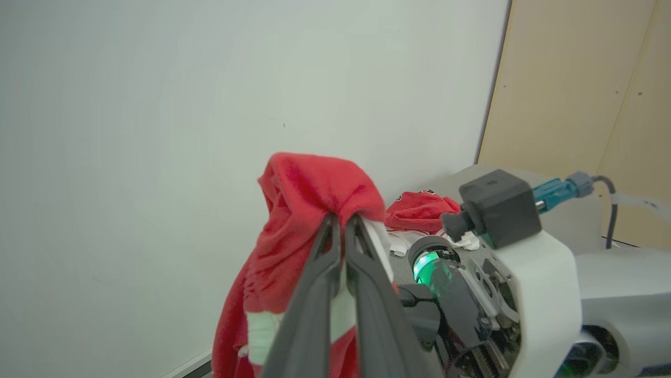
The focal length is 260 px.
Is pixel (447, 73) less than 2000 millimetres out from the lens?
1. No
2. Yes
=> 2
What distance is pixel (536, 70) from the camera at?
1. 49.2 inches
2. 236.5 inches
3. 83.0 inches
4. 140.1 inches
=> 1
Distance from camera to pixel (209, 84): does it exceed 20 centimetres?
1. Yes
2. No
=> 1
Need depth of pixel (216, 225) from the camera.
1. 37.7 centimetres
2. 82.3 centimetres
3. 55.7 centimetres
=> 3
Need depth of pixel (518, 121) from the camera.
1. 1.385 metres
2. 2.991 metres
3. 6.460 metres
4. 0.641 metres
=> 1
